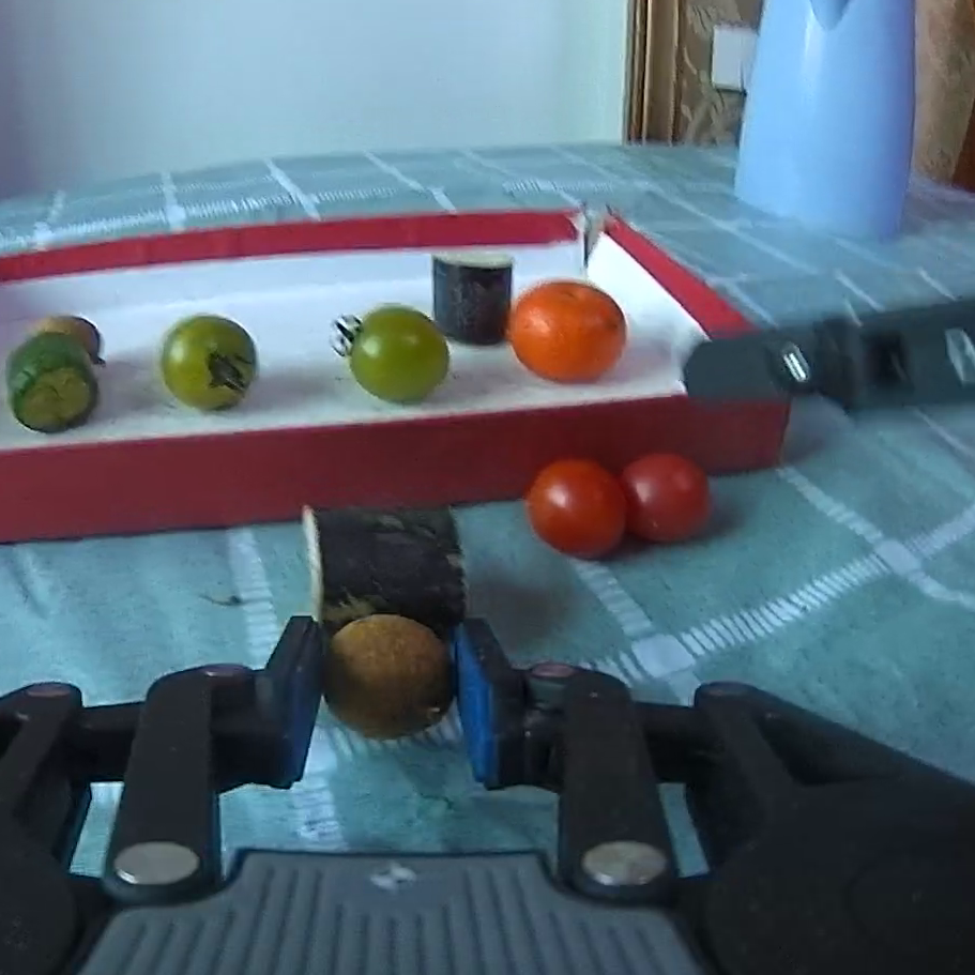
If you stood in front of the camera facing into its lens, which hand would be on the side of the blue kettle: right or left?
left
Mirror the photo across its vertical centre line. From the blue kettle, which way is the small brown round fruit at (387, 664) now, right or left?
right
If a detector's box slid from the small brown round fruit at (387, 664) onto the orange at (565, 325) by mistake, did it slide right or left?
right
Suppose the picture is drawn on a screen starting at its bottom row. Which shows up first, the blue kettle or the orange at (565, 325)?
the orange
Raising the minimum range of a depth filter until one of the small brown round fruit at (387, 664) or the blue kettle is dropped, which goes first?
the small brown round fruit
